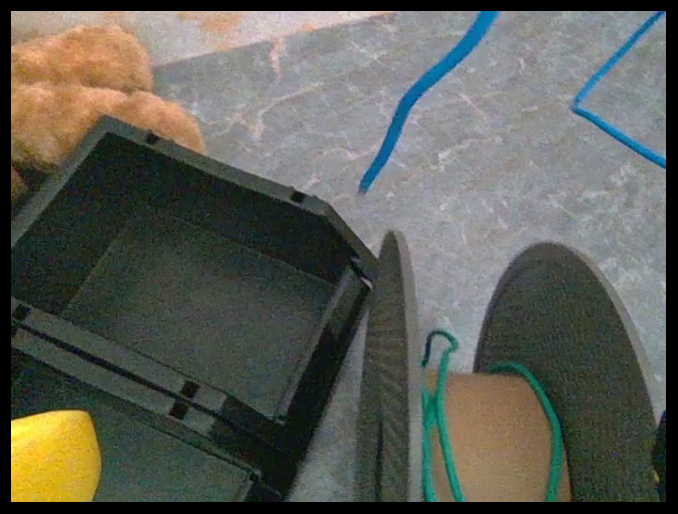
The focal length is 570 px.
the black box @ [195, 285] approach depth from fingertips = 24cm
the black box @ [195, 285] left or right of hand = left
